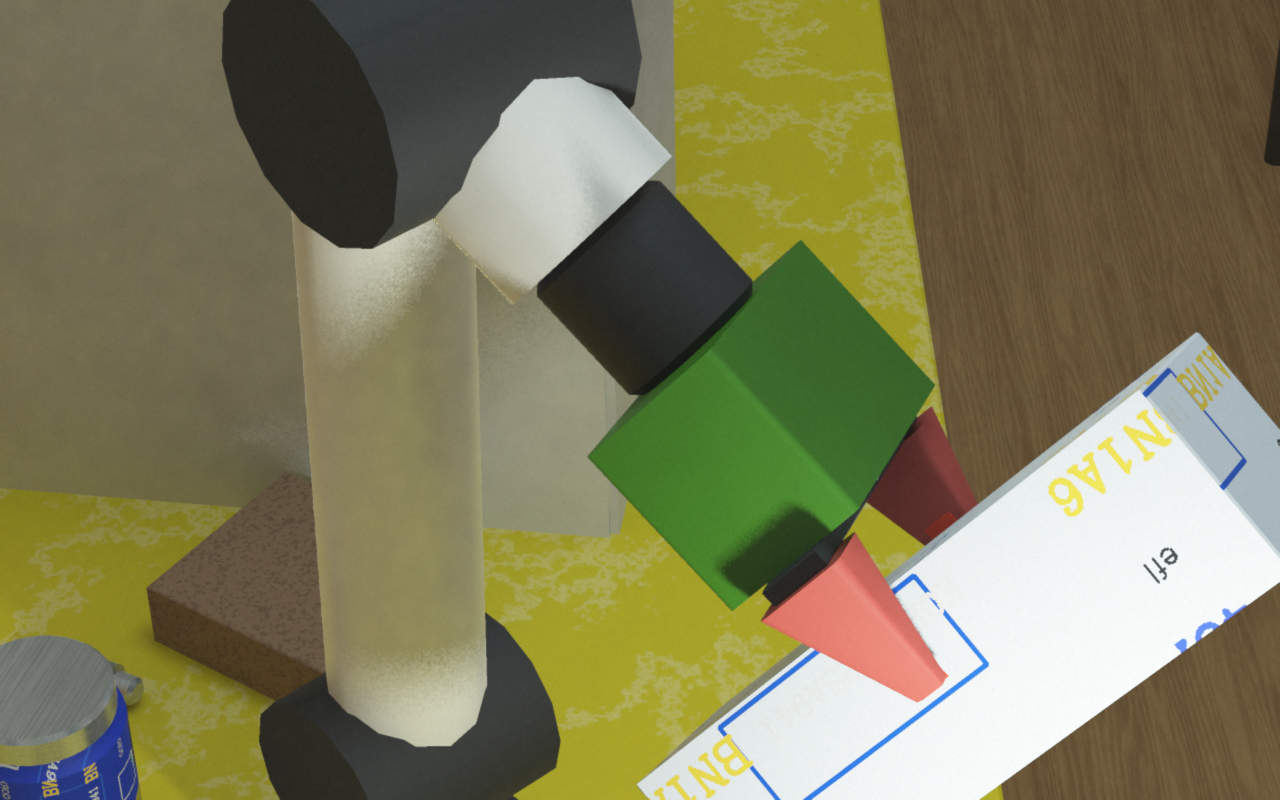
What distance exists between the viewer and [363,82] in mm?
847

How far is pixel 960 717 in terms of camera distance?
89.0 centimetres

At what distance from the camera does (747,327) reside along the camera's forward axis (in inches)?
34.61

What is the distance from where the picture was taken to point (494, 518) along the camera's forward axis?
1.520 meters

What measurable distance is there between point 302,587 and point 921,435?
559 mm

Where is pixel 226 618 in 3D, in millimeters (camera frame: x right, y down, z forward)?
(-194, 102, 1422)

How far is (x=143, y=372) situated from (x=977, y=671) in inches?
27.82

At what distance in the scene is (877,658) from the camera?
2.865 ft

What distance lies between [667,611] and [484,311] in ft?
0.564

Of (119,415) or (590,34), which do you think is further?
(119,415)

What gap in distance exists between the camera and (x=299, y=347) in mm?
1471

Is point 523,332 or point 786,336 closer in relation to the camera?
point 786,336

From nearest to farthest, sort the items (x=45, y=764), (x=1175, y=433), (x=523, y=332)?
(x=1175, y=433), (x=45, y=764), (x=523, y=332)

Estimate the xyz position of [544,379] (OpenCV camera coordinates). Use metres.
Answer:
(-0.046, -0.010, 1.461)

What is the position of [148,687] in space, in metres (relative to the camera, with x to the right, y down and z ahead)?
(-0.233, 0.136, 1.438)

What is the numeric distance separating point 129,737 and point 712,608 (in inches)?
13.23

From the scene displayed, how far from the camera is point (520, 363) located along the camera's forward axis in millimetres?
1457

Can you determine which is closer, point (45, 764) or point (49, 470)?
point (45, 764)

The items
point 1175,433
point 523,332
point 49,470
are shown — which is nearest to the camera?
point 1175,433

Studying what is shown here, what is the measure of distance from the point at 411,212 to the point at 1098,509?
213mm

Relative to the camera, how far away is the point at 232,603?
4.692 ft

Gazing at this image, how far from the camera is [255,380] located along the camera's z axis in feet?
4.881

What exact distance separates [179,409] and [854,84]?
53.2cm
